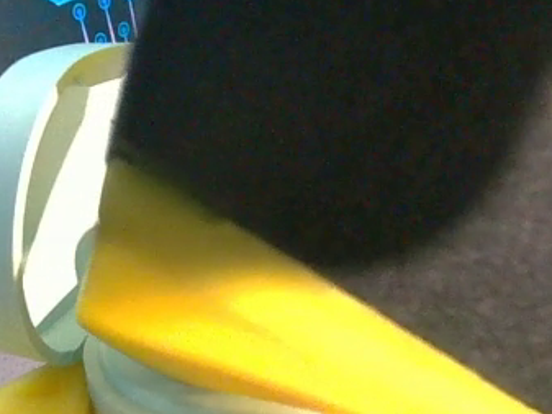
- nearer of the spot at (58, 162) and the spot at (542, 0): spot at (542, 0)
